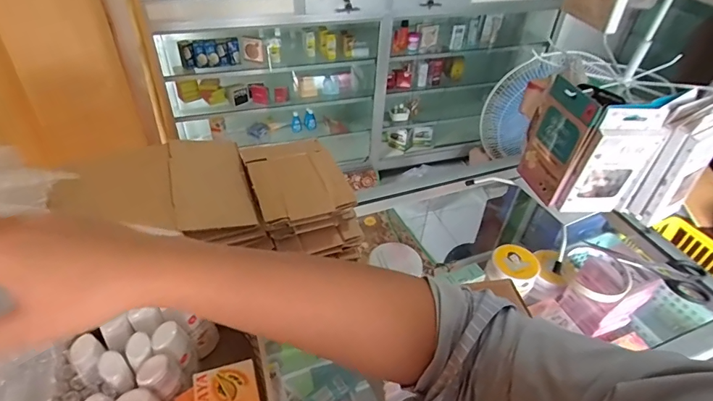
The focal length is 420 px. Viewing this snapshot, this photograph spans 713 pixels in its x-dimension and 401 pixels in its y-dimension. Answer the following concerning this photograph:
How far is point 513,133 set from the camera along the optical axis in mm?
1229

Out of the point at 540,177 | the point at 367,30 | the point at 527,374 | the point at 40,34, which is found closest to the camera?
the point at 527,374

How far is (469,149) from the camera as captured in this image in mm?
2181

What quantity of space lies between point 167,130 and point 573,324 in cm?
114.7

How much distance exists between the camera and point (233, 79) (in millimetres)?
1802

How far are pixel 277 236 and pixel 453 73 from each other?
1.889m

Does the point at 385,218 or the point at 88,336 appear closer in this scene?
the point at 88,336

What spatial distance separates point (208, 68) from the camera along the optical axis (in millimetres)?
1729

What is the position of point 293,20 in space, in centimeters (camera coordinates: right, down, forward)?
(-25.7, -73.8, 172.4)

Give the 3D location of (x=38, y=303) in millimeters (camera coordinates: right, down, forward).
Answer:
(-183, 59, 242)

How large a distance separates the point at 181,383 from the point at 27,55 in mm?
515

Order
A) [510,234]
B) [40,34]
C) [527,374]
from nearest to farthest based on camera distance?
[527,374] < [40,34] < [510,234]

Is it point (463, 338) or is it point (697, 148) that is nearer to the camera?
point (463, 338)

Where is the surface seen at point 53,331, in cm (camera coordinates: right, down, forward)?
(-17.4, 7.5, 24.2)

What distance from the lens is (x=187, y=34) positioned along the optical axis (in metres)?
1.850

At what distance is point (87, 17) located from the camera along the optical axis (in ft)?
2.058

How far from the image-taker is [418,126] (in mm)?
2208

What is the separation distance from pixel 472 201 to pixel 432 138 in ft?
1.618

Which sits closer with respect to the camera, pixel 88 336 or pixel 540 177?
pixel 88 336

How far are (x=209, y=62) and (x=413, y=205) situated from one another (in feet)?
3.677

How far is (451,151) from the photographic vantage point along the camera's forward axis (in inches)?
86.90

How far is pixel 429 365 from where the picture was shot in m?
0.309

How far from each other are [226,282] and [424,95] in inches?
76.22
